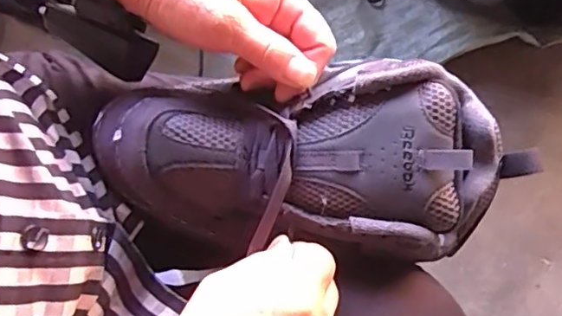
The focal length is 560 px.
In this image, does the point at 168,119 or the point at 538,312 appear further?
the point at 538,312

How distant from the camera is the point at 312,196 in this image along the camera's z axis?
0.322 metres

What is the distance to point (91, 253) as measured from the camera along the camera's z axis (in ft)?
1.032

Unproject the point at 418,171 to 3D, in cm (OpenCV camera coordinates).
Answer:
(7.6, 0.8, 30.3)

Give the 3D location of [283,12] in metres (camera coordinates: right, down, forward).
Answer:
(0.002, -0.085, 0.331)

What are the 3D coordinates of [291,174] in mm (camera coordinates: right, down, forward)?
(7, 10, 319)

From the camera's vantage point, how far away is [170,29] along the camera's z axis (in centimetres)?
35.1

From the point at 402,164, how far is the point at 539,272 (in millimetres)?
522

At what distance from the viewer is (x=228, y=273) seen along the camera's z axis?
0.291 metres

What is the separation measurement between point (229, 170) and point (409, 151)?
0.104m

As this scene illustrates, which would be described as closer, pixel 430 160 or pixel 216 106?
pixel 430 160

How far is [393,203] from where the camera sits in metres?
0.308

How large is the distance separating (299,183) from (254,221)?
0.044m

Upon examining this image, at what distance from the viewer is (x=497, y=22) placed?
2.571ft

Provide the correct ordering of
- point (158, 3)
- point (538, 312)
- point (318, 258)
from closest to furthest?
point (318, 258)
point (158, 3)
point (538, 312)

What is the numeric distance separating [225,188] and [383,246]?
0.324 feet

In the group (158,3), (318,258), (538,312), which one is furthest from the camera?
(538,312)

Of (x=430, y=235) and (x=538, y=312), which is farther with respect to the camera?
(x=538, y=312)

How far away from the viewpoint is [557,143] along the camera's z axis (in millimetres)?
772

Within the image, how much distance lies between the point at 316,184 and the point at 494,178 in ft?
0.370

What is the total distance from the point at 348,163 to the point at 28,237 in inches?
6.66

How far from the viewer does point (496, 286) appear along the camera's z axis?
28.01 inches

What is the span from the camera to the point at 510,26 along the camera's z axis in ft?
2.555
